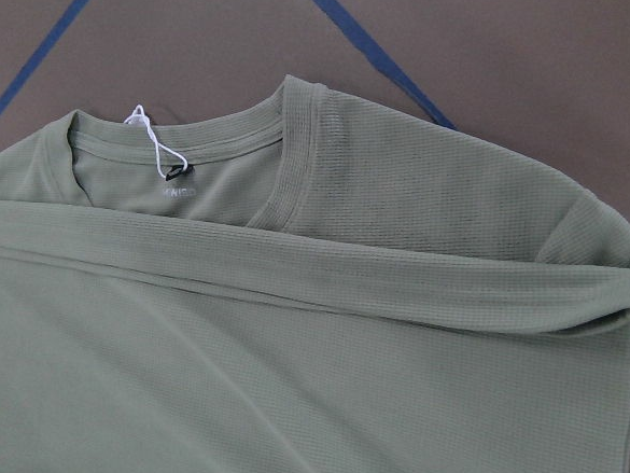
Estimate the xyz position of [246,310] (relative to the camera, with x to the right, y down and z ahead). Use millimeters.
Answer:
(-43, 47, 312)

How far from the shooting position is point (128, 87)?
1.104 ft

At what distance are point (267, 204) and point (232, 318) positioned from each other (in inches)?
2.99

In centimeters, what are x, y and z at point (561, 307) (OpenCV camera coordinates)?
(12.0, 3.5, 24.4)

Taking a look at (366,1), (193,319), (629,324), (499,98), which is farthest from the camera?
(193,319)

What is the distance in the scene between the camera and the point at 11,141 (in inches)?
14.43

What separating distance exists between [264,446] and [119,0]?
1.020 feet

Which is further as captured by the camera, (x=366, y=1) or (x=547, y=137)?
(x=366, y=1)

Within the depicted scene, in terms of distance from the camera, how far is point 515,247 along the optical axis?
0.863 ft

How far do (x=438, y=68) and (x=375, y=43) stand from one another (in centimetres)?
3.9

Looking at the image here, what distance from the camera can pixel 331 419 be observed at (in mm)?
296

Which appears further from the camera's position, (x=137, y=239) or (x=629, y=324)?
(x=137, y=239)

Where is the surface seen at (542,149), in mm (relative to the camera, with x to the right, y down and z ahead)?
(117, -45, 257)

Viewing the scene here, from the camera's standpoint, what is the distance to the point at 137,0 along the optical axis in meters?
0.334

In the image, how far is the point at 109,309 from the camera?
34.4 cm

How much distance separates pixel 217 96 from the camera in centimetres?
31.7

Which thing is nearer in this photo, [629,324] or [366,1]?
[629,324]

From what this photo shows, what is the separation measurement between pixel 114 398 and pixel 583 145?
326 mm

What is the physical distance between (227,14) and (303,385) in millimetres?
235

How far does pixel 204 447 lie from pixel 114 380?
78 mm

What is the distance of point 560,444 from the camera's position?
251 mm

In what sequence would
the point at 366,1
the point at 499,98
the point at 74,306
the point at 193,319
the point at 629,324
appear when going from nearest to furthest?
1. the point at 629,324
2. the point at 499,98
3. the point at 366,1
4. the point at 193,319
5. the point at 74,306

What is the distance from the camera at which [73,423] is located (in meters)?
0.352
